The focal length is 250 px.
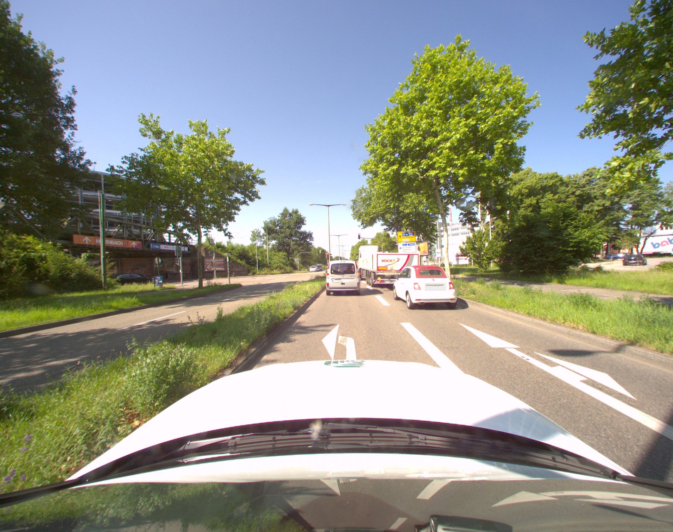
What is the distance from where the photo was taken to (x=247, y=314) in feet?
22.0

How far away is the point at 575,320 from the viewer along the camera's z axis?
528 cm

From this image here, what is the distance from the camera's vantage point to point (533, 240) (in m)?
17.5

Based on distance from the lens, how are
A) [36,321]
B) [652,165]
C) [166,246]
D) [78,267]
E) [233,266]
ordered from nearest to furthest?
[652,165] < [36,321] < [78,267] < [166,246] < [233,266]

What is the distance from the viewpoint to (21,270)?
57.1 ft

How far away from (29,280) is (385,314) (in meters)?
25.3

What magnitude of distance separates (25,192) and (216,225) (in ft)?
37.6

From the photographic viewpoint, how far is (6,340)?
6.57 m

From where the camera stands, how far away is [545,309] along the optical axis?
606 centimetres

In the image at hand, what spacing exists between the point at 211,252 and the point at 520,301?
176 feet

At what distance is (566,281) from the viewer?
14683 mm

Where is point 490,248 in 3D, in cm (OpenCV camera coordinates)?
(1589, -166, 2683)

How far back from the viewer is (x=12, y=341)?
6.37 m

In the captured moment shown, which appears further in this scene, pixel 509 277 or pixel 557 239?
pixel 509 277

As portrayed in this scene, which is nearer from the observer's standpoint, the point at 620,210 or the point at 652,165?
the point at 652,165

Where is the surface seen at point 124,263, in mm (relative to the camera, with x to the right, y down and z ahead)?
(-37393, -258, 43466)

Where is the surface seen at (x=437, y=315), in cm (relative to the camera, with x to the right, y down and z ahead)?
(280, 147, 732)

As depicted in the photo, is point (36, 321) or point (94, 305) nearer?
point (36, 321)

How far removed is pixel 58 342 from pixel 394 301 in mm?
9929

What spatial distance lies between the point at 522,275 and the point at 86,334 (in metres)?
23.2

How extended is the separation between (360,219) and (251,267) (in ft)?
120

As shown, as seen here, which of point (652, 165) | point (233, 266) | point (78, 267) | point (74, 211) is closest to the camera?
point (652, 165)

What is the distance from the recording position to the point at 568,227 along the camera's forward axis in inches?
656
